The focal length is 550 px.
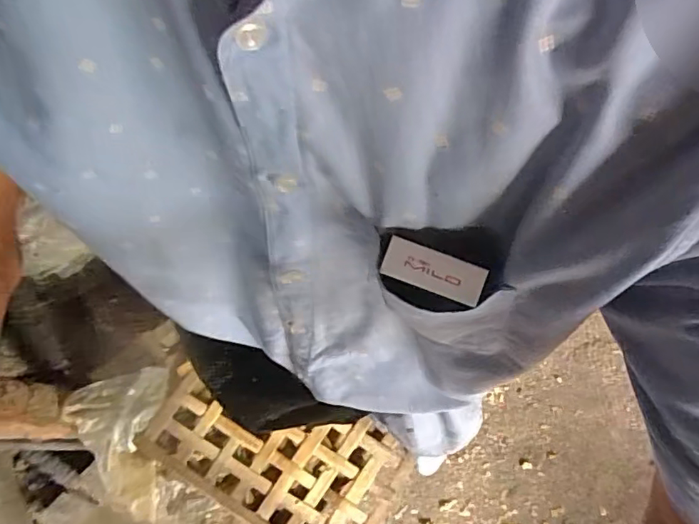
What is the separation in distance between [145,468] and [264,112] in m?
1.157

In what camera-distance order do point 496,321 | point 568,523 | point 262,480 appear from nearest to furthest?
point 496,321 → point 262,480 → point 568,523

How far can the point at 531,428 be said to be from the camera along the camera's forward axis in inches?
56.30

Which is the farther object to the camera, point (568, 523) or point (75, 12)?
point (568, 523)

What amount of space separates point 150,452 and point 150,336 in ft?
0.835

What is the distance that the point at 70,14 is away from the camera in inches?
9.34

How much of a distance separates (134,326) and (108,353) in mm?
77

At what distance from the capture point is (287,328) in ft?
1.422

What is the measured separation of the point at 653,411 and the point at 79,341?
5.568 feet

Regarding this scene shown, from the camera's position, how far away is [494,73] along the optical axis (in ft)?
0.628

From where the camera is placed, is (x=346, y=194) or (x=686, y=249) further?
(x=346, y=194)

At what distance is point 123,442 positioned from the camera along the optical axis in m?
1.233

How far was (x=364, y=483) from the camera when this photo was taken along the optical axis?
115.1 centimetres

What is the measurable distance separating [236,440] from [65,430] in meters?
0.360

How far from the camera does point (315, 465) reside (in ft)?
3.858

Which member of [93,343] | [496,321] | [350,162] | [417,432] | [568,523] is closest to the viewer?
[350,162]

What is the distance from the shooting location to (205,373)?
0.555 meters

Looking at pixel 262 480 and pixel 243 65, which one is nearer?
pixel 243 65

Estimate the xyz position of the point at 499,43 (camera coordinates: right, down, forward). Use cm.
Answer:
(5.2, -7.4, 18.3)

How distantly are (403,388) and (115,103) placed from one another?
298 millimetres

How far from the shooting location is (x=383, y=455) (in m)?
1.170

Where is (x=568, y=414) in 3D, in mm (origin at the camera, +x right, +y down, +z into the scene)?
(607, 420, 1425)

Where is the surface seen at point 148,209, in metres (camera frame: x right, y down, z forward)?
(-0.113, -0.030, 0.344)
